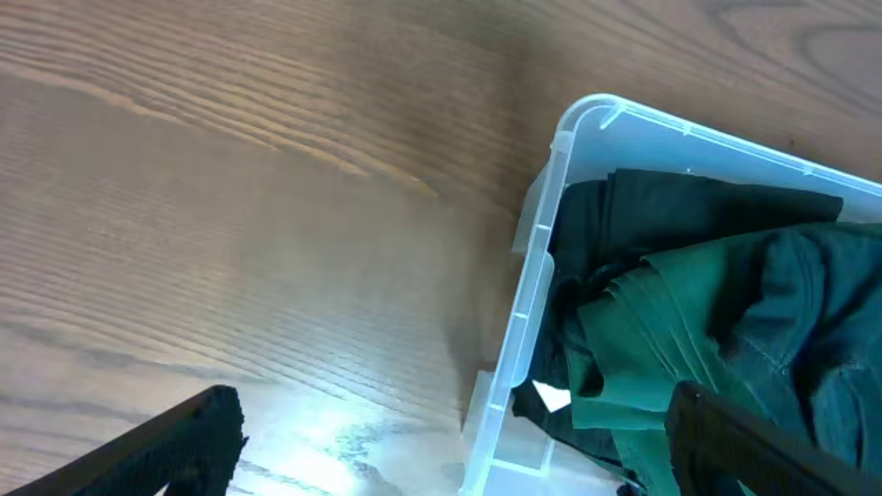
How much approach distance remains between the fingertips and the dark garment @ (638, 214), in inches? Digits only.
8.5
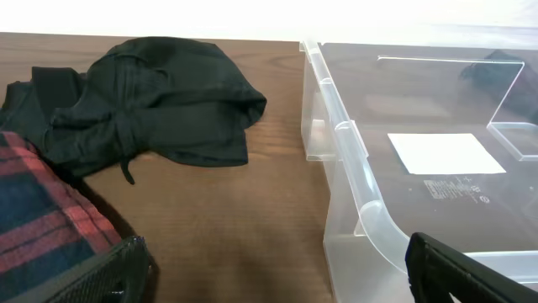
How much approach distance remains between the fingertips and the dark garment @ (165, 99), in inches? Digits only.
9.1
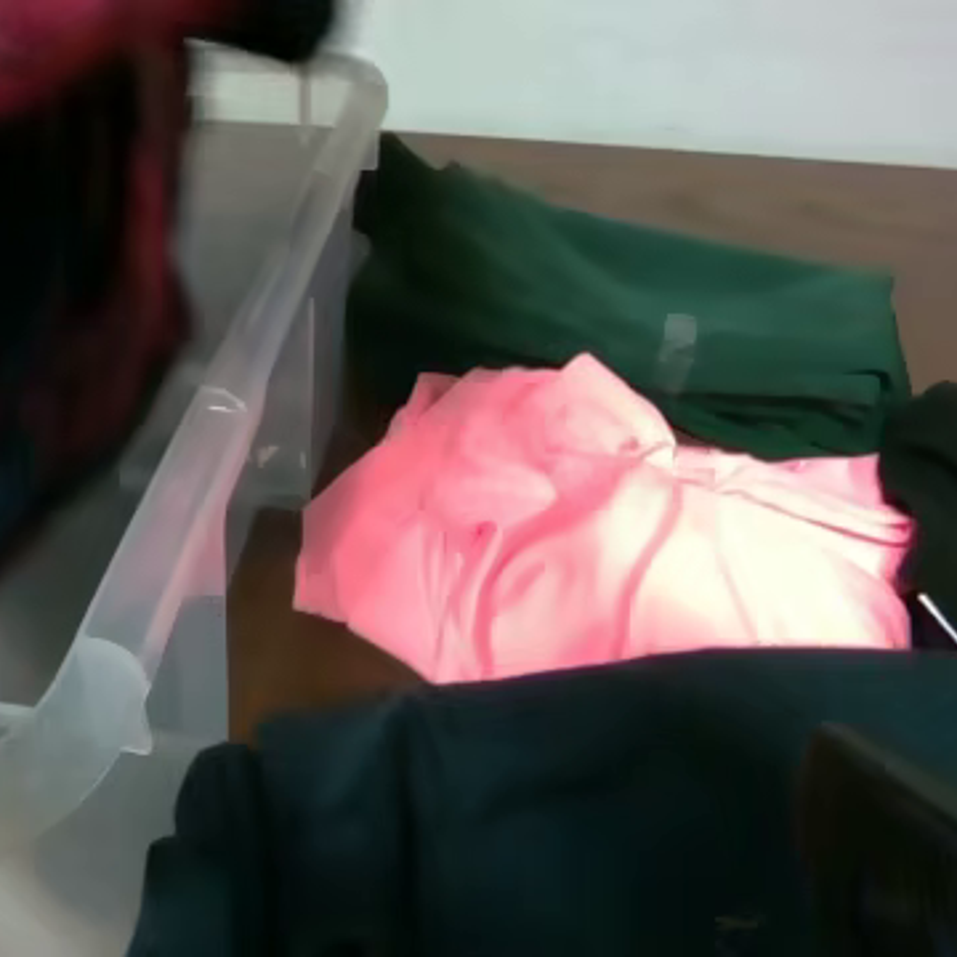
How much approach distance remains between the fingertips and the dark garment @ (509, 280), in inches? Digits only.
11.6
